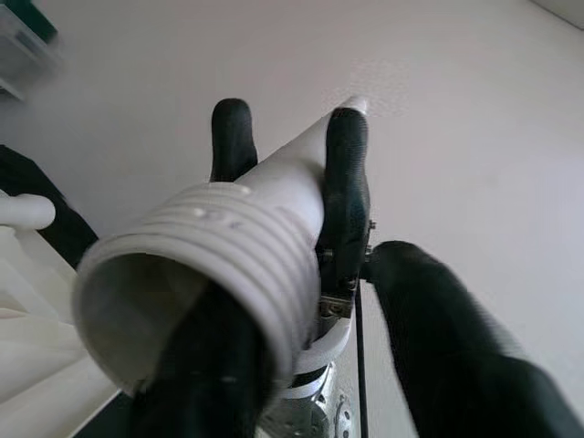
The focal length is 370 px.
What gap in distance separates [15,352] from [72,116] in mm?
689

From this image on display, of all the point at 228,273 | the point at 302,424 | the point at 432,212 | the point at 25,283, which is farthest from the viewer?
the point at 432,212

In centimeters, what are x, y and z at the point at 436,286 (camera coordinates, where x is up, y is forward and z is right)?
(-1.4, 7.6, 2.9)

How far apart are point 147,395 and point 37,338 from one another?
39.0cm

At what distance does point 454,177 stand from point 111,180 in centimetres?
76.2

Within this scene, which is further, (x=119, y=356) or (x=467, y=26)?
(x=467, y=26)

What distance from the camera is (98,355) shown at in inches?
3.23

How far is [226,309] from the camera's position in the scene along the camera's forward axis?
67 mm

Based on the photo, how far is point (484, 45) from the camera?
868 millimetres

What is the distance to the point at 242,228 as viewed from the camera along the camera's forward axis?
0.073 m

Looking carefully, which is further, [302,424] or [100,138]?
[100,138]

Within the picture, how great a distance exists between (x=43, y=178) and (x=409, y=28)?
91.1cm

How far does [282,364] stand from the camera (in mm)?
69

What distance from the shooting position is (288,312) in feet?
0.235

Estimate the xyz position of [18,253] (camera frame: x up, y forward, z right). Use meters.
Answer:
(-0.043, 0.469, -0.355)

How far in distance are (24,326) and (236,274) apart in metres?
0.401

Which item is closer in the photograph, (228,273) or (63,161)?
(228,273)

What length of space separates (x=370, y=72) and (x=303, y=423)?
779 mm

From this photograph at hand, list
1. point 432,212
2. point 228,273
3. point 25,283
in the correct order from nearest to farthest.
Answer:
point 228,273, point 25,283, point 432,212

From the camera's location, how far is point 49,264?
49.7 centimetres

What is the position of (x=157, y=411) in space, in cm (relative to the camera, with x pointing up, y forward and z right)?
(-3.2, 6.1, -2.3)

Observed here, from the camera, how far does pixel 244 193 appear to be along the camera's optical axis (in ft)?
0.271

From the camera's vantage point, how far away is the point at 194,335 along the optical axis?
0.217ft
